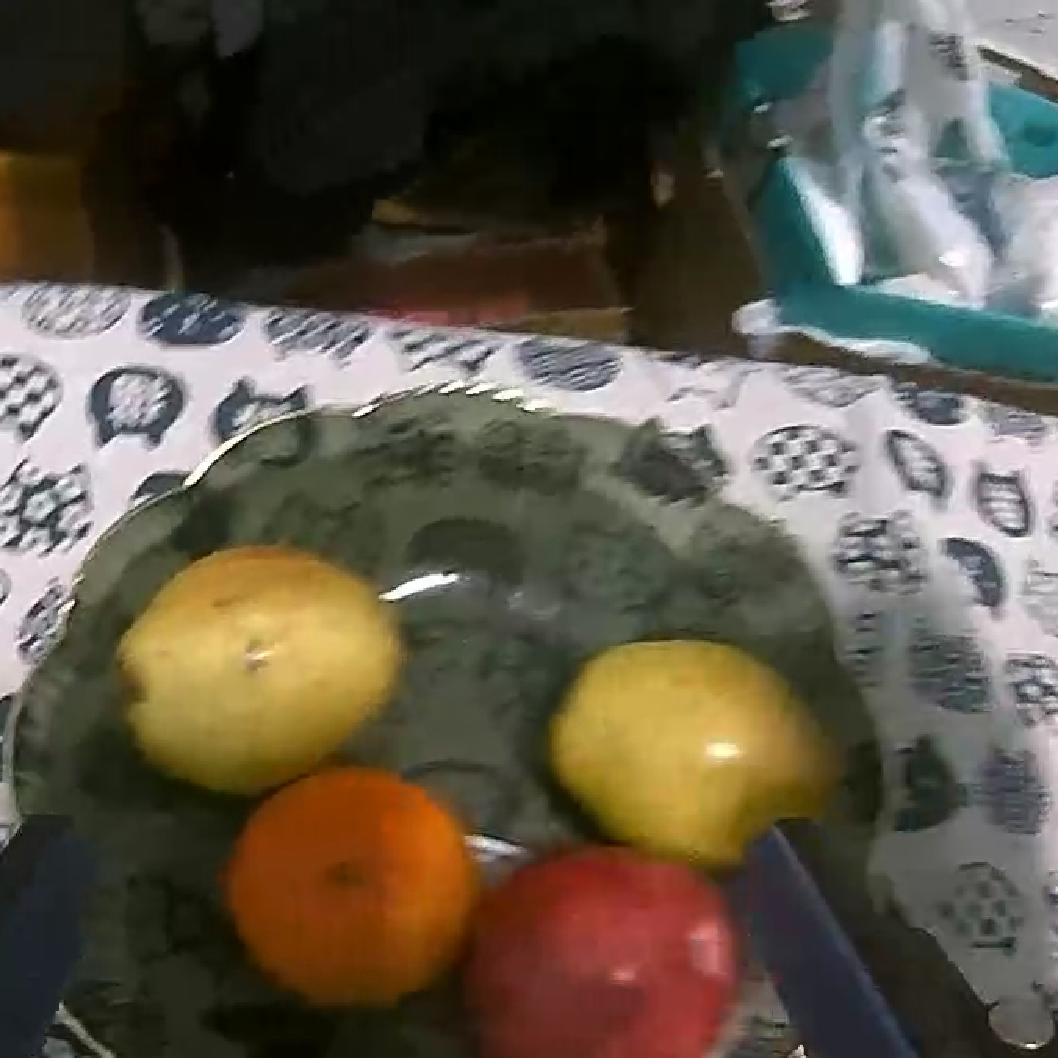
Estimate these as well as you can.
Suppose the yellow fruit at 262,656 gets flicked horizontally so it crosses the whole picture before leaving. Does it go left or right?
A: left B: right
B
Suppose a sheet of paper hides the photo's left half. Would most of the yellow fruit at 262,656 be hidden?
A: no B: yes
B
